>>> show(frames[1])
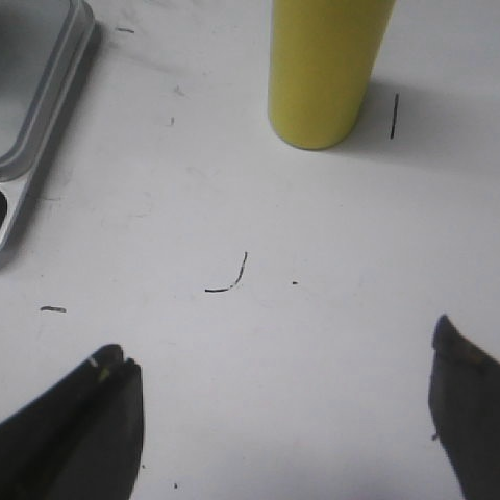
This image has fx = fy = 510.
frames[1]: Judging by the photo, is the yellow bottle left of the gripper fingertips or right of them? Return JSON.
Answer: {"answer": "right"}
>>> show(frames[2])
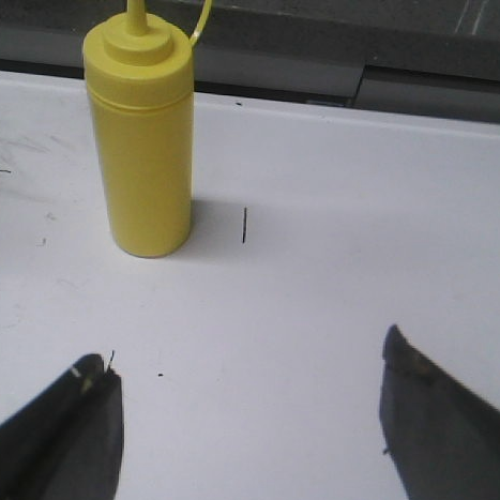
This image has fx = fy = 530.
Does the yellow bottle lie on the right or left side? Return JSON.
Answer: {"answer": "left"}
